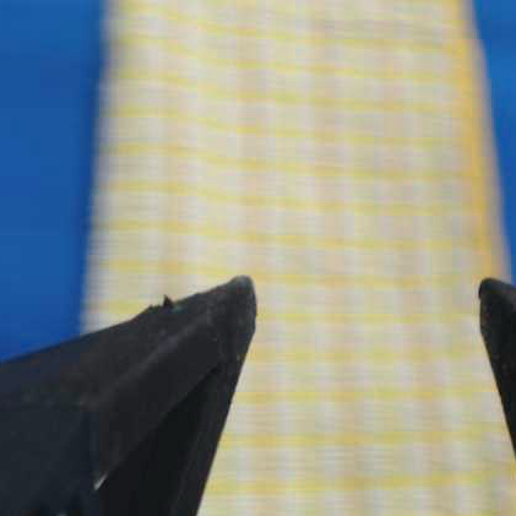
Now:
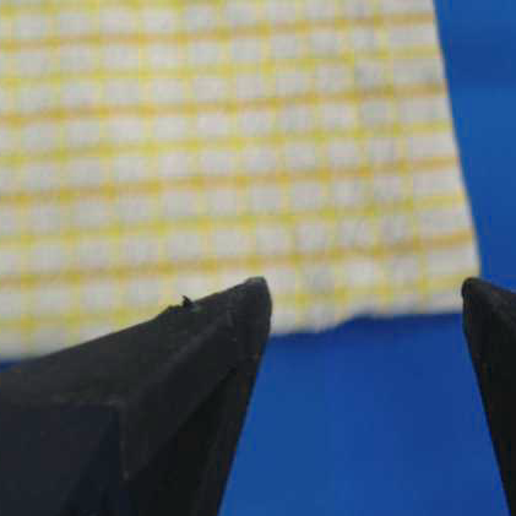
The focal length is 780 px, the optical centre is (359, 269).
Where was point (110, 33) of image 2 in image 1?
out of view
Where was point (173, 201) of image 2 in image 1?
[325, 97]
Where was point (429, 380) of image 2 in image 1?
out of view
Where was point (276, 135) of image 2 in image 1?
[415, 65]
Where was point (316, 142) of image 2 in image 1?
[447, 77]
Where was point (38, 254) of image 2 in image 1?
[206, 115]
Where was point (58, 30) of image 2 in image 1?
out of view
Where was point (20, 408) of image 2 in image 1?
on the gripper
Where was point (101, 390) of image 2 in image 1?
on the gripper
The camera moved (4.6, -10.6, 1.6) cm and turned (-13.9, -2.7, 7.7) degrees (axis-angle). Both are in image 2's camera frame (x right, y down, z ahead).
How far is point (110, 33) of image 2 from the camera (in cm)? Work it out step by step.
In image 1: out of view, so can't triangulate
Depth ~ 25.3 cm
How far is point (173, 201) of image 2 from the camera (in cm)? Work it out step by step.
In image 1: (325, 97)
Lens distortion: small
Without the rotation = (325, 97) rotated by (13.9, 2.7, -7.7) degrees = (322, -112)
Disparity in y = -112 - 201 = -313 px
Pixels from centre = -112 - 269 = -381 px
Depth = (focal length * move down - pixels from centre * move ahead) / disparity = (780 * (-10.6) - (-381) * 1.6) / (-313) = (-8268 - (-609.6)) / (-313) = -7658.4 / (-313) = 24.5 cm
